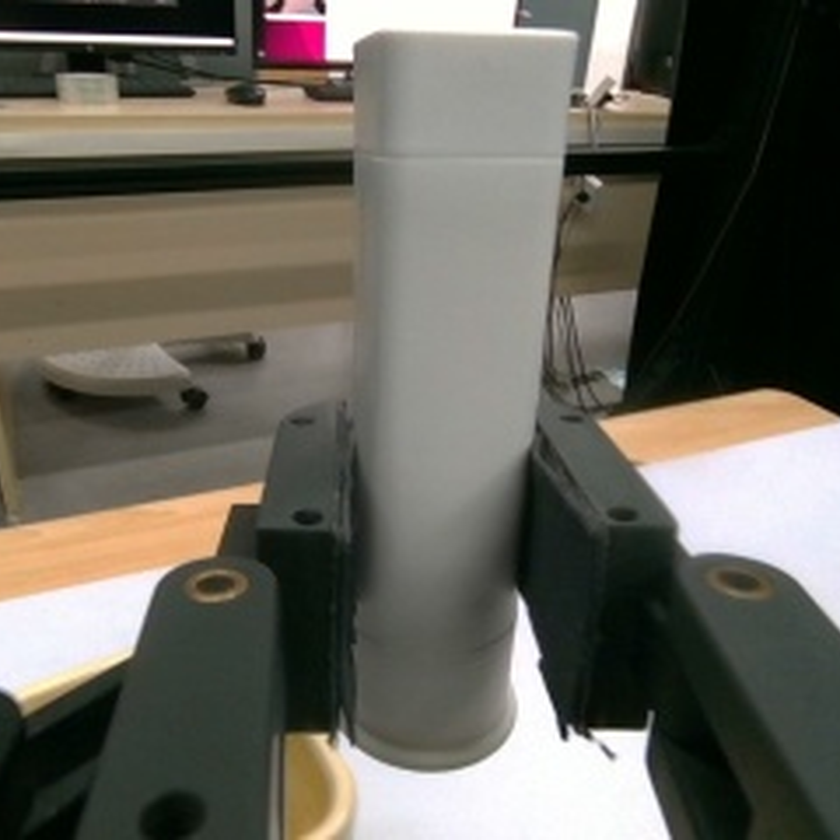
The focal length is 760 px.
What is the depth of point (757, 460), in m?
0.557
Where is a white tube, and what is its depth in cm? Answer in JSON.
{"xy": [460, 96], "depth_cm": 7.6}
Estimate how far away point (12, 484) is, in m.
1.433
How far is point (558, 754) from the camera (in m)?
0.327
